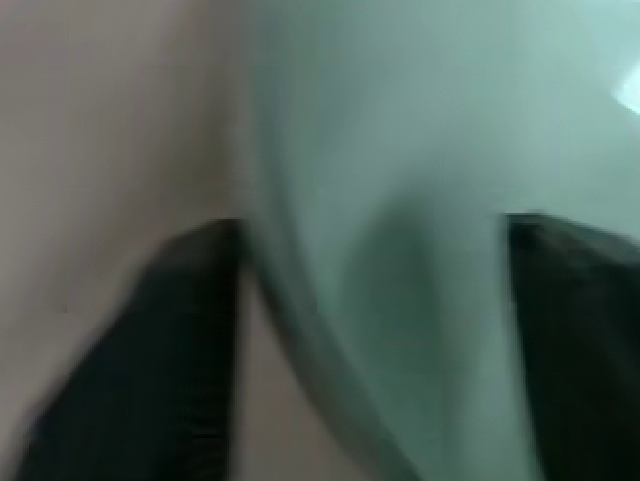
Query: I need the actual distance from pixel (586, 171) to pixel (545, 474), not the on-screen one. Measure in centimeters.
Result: 7.0cm
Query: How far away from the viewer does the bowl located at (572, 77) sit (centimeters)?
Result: 14.4cm
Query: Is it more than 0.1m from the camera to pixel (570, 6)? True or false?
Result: True
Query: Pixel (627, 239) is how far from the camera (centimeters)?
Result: 8.6cm
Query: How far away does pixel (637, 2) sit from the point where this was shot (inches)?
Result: 5.7in
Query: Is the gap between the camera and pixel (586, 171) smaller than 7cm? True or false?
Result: False
